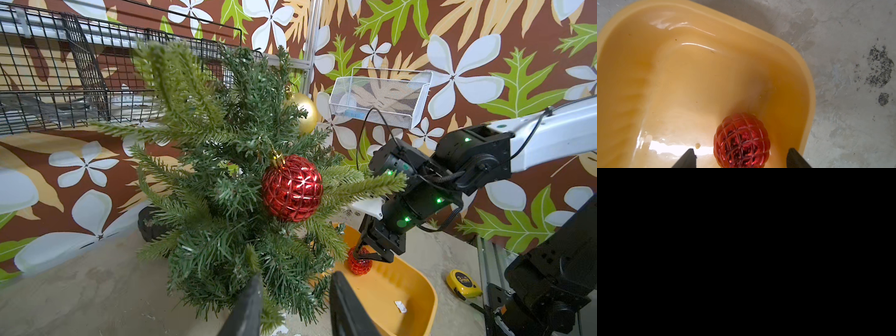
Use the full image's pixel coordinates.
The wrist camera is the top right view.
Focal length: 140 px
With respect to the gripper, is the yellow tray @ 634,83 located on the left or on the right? left
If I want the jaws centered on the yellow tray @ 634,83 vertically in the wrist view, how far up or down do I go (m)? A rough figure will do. up 0.03 m
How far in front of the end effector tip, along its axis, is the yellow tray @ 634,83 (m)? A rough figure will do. 0.05 m
